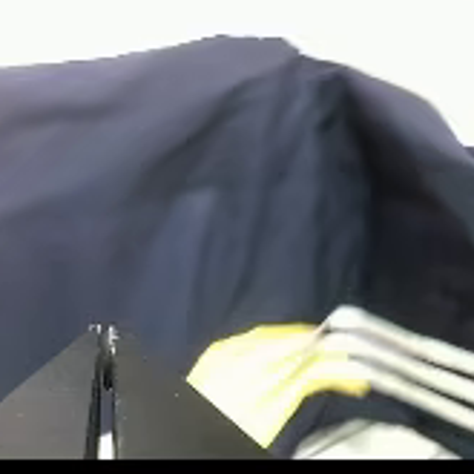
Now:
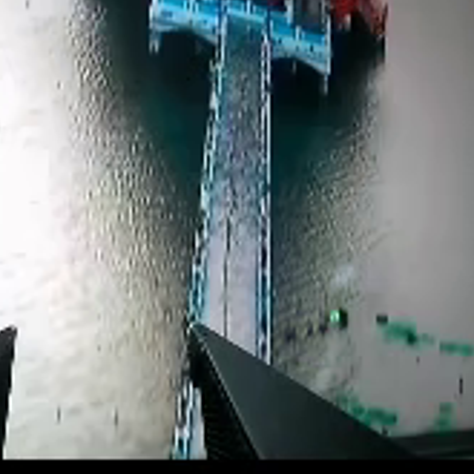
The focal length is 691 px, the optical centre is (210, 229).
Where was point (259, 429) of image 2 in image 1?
on the gripper
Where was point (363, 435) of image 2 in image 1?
on the gripper
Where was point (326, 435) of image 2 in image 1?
on the gripper
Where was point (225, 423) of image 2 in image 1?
on the gripper
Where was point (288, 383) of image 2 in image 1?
on the gripper
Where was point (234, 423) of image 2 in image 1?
on the gripper
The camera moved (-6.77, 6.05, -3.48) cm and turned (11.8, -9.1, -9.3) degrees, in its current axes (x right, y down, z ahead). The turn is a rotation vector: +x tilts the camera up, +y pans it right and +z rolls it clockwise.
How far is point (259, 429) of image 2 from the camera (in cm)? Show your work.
In image 1: it moves with the camera, so can't triangulate
Estimated depth: about 11.2 cm
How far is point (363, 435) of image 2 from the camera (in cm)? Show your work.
In image 1: it moves with the camera, so can't triangulate
Estimated depth: about 10.8 cm
